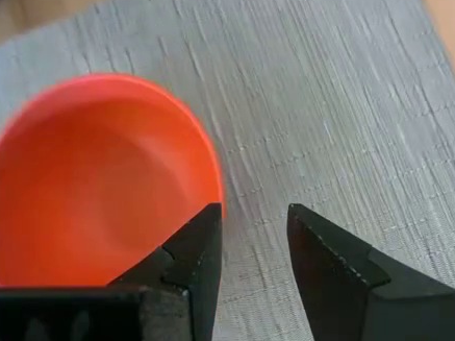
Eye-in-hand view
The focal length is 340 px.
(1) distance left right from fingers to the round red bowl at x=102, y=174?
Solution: 0.100 meters left
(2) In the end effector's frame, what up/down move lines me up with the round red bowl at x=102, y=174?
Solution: 0.040 meters down
